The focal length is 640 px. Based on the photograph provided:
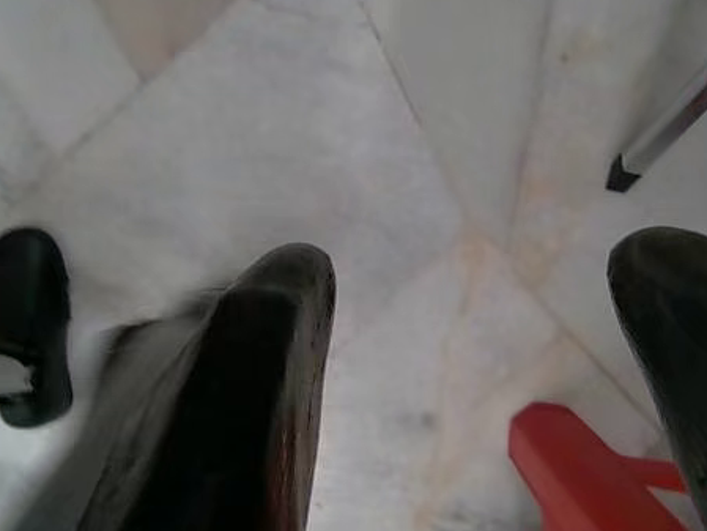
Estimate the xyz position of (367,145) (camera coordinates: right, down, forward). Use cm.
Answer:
(1.4, -11.7, 61.4)

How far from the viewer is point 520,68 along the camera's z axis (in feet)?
2.004

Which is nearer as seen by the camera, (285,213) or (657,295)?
(657,295)

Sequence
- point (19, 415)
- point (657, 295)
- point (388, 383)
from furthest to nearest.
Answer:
point (388, 383) > point (19, 415) > point (657, 295)

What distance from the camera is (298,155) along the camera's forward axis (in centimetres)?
61.3

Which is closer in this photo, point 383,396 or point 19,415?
point 19,415

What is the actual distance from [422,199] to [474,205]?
5.3cm

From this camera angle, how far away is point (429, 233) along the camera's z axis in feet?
2.068

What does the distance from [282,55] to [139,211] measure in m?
0.203

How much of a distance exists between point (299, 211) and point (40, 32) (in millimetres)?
295

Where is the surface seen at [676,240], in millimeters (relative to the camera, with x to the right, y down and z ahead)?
(46, -4, 89)

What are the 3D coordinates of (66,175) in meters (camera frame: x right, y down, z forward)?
(-0.272, -0.086, 0.609)

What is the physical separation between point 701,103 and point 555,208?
0.174 metres

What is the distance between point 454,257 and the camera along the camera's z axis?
63.5cm

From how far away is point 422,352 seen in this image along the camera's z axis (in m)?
0.648

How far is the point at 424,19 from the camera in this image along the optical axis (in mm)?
599

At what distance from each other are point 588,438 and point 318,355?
0.562 m

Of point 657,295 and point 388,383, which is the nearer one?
point 657,295

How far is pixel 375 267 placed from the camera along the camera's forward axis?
24.92 inches

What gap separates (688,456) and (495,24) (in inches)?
23.30

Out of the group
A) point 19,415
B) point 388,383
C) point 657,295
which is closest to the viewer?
point 657,295

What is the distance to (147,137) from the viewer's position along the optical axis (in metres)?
0.606

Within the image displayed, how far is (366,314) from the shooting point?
2.099 ft
